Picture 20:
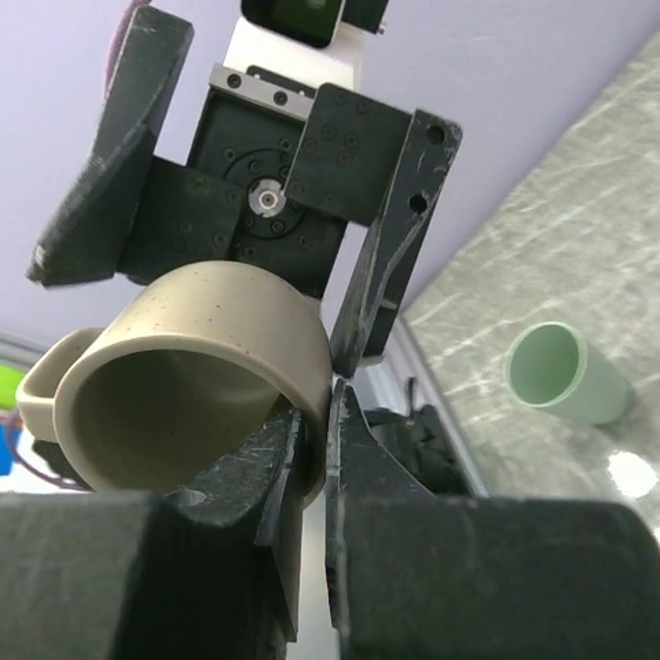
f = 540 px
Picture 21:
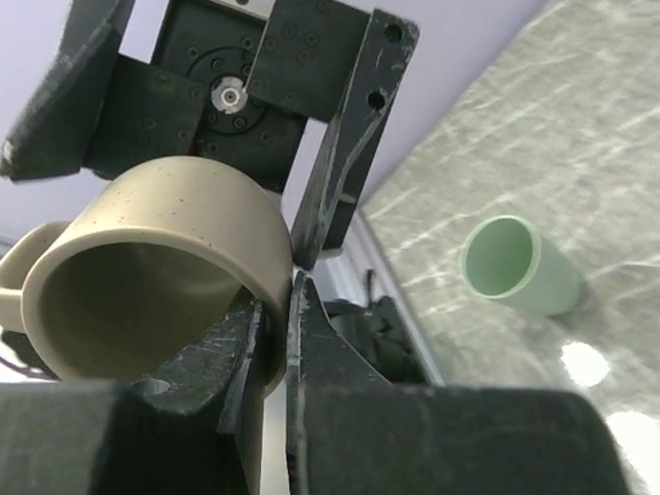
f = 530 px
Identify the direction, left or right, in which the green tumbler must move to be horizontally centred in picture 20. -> left
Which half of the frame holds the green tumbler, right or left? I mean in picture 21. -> right
